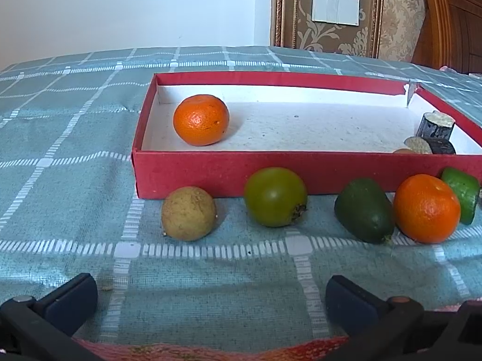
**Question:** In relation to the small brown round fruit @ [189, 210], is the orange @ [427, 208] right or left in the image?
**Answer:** right

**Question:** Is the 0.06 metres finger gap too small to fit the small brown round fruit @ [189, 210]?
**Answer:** no

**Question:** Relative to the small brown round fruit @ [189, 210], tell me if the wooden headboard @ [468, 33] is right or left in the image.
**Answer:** right

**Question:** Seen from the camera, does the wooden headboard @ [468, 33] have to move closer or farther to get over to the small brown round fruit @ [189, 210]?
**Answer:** closer

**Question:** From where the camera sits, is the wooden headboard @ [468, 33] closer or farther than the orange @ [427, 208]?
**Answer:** farther

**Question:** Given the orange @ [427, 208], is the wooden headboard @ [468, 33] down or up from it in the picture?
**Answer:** up

